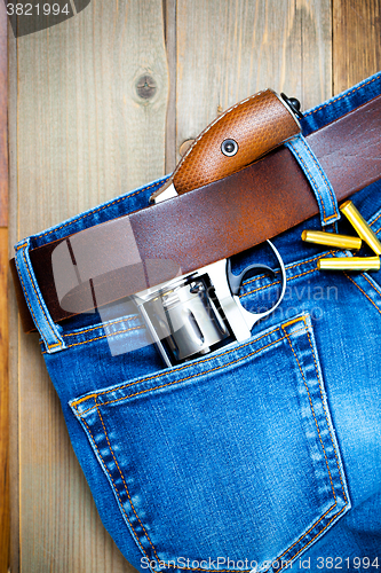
- Give me the width of the brass cartridge at (349, 264), please. Answer in a sentence.
- The brass cartridge at (349, 264) is approximately 0.8 cm in width.
- Estimate the actual length of the belt loop at (37, 299). Answer in a sentence.
- The length of the belt loop at (37, 299) is about 7.0 cm.
- How long is the brass cartridge at (349, 264) in actual size? Answer in a sentence.
- Along its longest axis, the brass cartridge at (349, 264) measures 3.9 cm.
